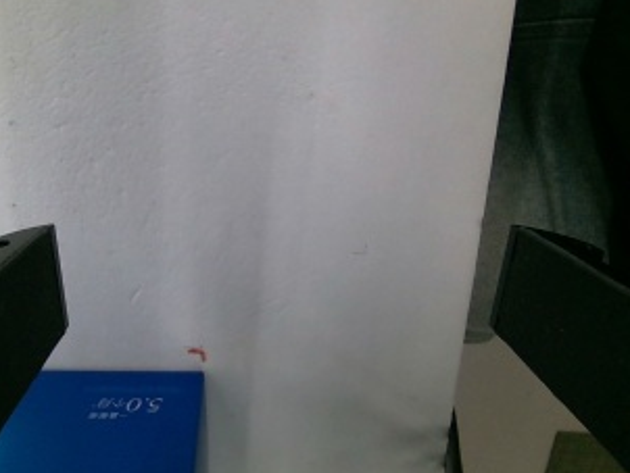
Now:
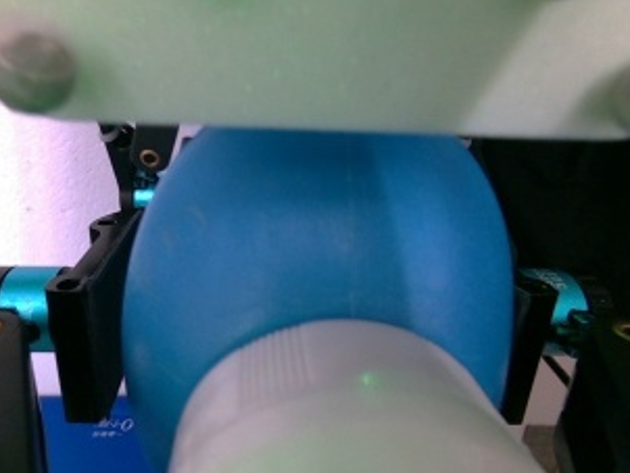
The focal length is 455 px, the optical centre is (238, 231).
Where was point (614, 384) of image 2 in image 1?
on the gripper
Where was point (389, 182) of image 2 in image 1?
out of view
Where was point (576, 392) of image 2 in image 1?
on the gripper
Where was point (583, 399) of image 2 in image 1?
on the gripper
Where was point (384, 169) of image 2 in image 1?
out of view
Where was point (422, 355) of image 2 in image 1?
out of view
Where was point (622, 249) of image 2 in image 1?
out of view
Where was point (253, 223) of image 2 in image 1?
out of view
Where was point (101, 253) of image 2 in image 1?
on the gripper
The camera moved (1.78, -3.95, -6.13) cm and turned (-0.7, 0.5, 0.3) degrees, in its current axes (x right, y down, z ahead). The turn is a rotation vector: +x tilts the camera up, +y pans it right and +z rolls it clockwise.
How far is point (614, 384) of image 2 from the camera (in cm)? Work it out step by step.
Match in image 1: it moves with the camera, so can't triangulate
Depth ≈ 6.0 cm
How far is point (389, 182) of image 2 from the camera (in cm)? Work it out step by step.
Match in image 1: out of view, so can't triangulate
Depth ≈ 6.6 cm
